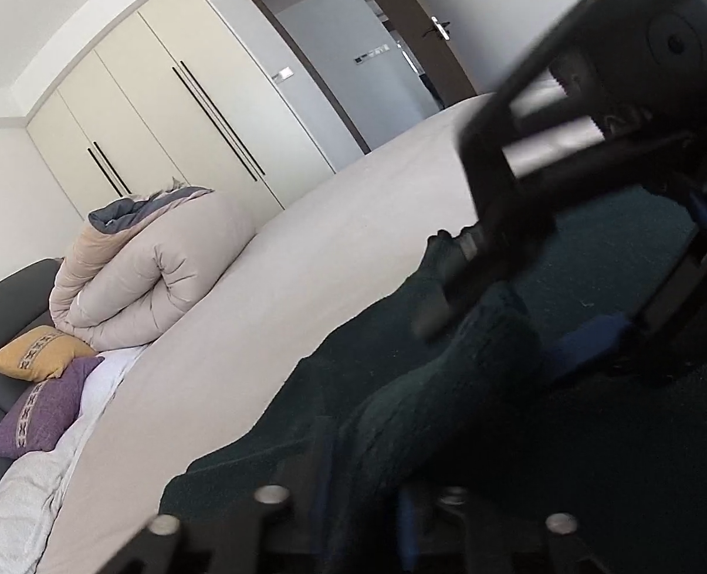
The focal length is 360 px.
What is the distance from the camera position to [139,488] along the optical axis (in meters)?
0.285

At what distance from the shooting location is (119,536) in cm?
23.1

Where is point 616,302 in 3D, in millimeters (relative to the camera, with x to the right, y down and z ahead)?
(139, 3, 153)

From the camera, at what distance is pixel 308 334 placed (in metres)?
0.335

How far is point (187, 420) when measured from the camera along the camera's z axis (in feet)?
1.118

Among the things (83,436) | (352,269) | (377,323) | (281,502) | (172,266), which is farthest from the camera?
(172,266)

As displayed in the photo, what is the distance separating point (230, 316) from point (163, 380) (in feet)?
0.532

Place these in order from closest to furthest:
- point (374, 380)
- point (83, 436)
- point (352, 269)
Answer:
point (374, 380), point (352, 269), point (83, 436)

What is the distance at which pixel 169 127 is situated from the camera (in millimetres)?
1934

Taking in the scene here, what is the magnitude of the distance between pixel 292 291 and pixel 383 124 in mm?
3054

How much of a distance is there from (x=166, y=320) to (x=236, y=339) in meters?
0.599

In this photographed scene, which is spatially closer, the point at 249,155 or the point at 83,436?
the point at 83,436

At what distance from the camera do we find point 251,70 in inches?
75.10

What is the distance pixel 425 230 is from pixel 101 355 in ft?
3.523

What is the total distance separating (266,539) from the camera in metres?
0.062

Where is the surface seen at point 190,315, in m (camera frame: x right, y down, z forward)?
(-0.395, 0.061, 0.811)

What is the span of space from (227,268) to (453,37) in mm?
2012

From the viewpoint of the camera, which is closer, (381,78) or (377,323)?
(377,323)

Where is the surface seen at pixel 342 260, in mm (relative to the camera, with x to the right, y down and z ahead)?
(-13, -33, 455)

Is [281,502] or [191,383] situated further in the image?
[191,383]

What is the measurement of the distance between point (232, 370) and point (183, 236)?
2.247 feet

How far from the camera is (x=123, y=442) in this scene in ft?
1.396

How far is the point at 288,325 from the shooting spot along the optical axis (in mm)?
384
